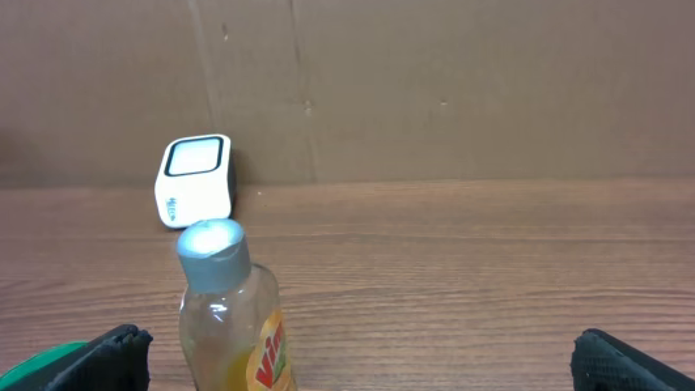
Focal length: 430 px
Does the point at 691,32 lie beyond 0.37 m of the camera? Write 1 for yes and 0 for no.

1

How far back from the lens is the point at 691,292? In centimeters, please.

35.9 cm

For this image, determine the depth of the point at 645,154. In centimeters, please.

56.1 cm

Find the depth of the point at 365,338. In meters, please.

0.355 m

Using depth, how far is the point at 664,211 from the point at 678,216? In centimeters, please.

1.6 cm

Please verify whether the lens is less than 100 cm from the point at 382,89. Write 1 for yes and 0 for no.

1

